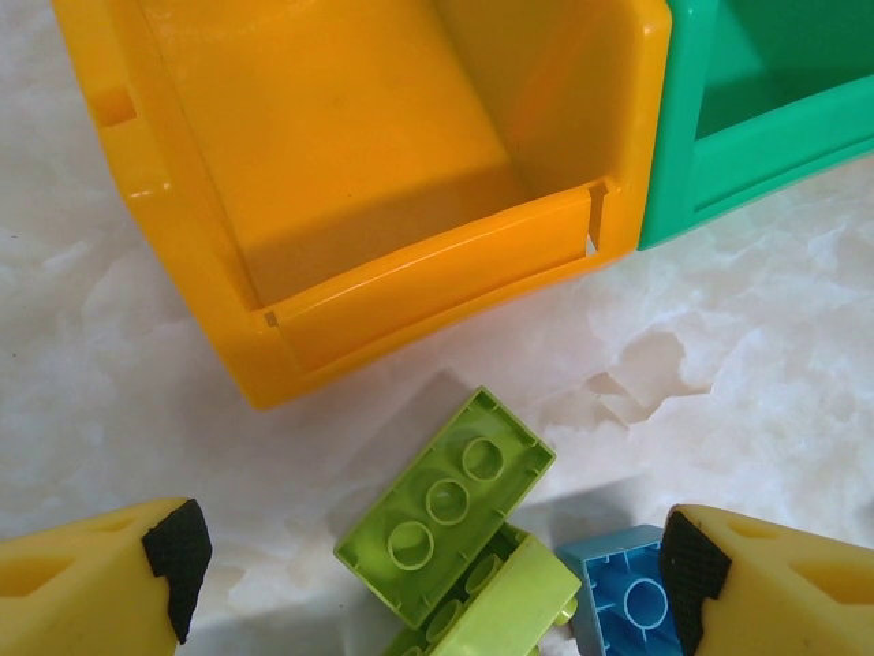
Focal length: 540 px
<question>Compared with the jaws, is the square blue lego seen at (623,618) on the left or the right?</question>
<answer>For the square blue lego seen at (623,618), it's right.</answer>
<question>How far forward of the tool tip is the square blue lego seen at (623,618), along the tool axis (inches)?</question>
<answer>1.3in or so.</answer>
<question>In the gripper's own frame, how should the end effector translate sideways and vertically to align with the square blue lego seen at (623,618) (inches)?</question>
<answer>The sideways and vertical offset from the gripper's axis to the square blue lego seen at (623,618) is 2.2in right and 2.7in down.</answer>
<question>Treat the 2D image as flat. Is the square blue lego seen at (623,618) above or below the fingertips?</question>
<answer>In the 2D image, the square blue lego seen at (623,618) is below the fingertips.</answer>
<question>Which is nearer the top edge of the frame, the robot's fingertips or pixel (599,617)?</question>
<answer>The robot's fingertips are nearer the top of the frame than pixel (599,617).</answer>
